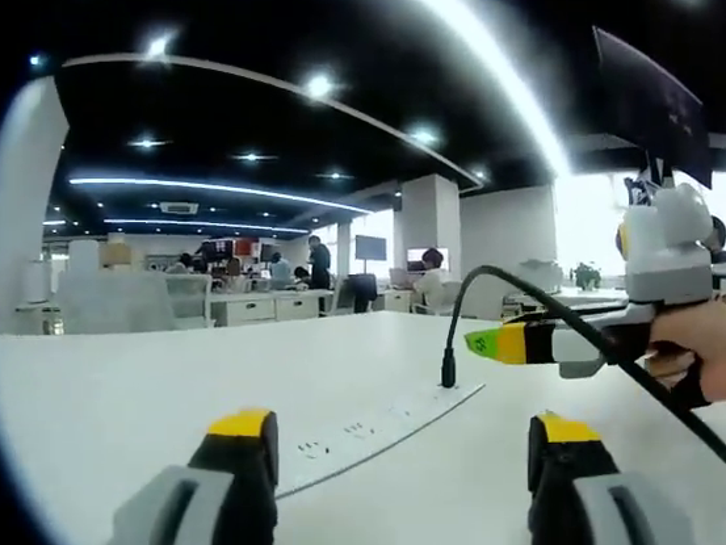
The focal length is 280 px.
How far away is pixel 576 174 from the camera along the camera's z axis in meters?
3.40

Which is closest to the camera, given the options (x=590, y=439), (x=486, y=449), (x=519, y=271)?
(x=590, y=439)

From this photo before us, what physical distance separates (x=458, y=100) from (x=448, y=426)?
3.31 meters

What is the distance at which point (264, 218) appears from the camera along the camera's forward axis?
629.1cm

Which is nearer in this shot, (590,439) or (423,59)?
(590,439)

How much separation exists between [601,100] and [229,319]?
4.25m

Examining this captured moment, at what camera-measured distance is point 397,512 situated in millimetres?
103

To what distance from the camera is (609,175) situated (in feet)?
9.67

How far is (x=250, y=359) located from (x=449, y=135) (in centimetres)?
383.1

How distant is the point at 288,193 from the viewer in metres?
5.43

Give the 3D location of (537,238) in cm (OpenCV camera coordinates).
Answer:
(304.6, -63.5, 416.3)

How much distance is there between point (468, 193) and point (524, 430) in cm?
585.5

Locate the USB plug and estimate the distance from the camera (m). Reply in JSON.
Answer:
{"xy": [448, 368], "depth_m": 0.271}

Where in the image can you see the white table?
[114, 394]

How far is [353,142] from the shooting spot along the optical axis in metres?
3.73

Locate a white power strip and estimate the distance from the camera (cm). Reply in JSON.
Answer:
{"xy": [370, 432], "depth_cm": 19.2}

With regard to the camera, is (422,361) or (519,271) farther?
(519,271)

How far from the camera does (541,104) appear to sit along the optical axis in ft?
7.40

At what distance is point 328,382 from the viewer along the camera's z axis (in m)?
0.31

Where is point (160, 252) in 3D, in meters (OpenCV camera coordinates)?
(-4.811, -0.504, 5.253)
